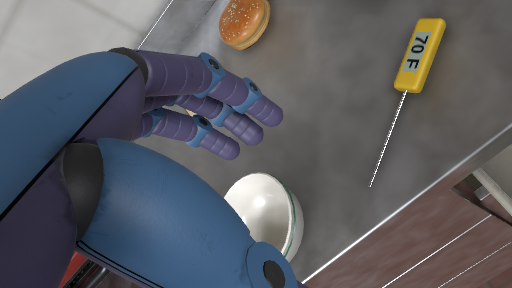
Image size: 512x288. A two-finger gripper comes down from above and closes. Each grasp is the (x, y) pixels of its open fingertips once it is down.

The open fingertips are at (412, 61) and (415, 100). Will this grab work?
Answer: No

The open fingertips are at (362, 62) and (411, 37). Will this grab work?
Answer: No

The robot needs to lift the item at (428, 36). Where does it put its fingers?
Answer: [[389, 86], [437, 82]]

